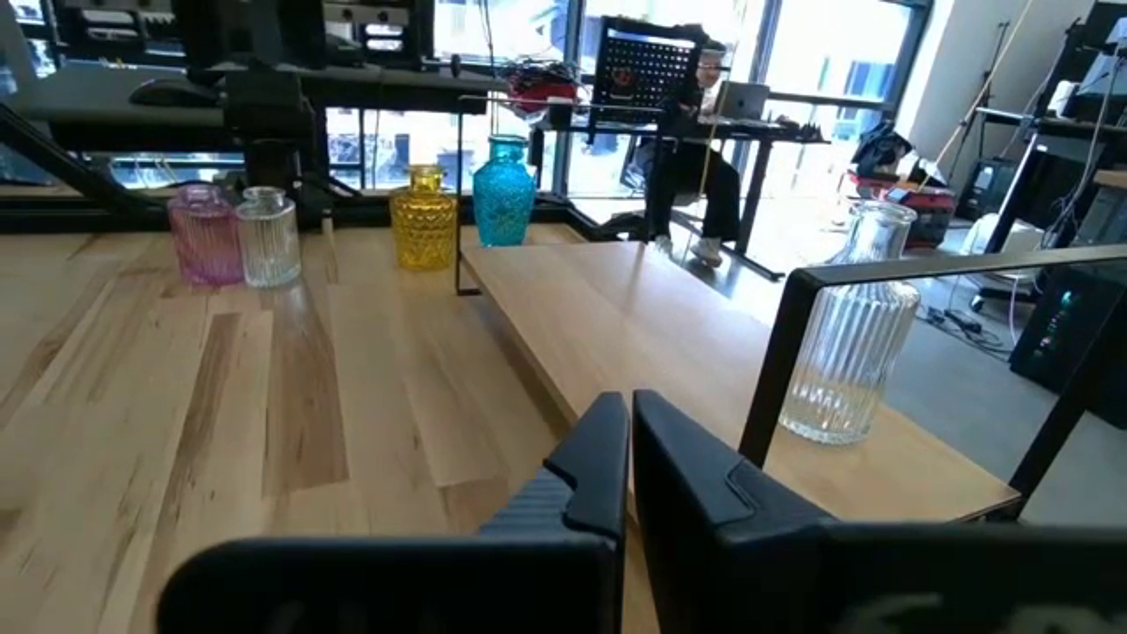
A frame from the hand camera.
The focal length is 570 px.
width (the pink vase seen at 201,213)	52 millimetres
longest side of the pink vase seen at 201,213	87 millimetres
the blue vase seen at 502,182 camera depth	630 millimetres
